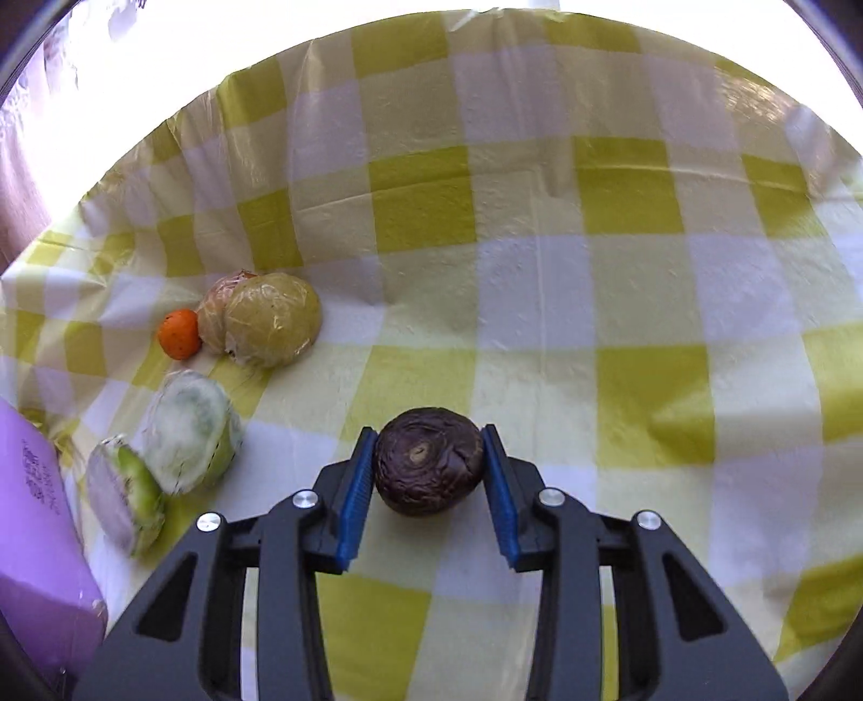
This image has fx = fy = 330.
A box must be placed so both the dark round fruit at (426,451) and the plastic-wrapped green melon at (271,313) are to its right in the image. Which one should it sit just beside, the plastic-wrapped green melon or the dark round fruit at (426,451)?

The plastic-wrapped green melon.

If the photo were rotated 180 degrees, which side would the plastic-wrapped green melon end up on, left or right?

Right.

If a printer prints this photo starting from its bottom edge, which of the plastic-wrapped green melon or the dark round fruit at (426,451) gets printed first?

The dark round fruit.

